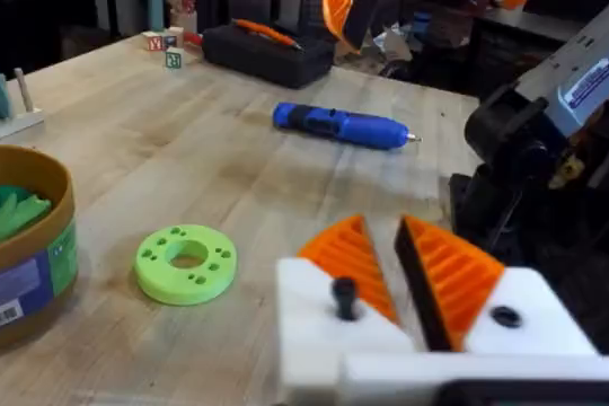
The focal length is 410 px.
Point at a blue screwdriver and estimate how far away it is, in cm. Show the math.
Pixel: (338, 124)
Edges: (272, 115), (418, 139)
Size in pixels = √((418 - 272)² + (139 - 115)²) = 148 px
True size ≈ 24.0 cm
Distance from the camera = focal length · true size / size in pixels = 410 · 24.0 / 148 = 66.5 cm
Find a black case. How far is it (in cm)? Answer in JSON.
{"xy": [264, 51], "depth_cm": 77.2}
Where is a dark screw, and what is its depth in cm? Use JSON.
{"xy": [346, 296], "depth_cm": 10.7}
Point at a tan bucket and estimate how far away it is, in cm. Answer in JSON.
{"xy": [28, 271], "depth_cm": 26.6}
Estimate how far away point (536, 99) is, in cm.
39.7
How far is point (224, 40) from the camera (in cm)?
79.9
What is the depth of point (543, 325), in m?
0.103
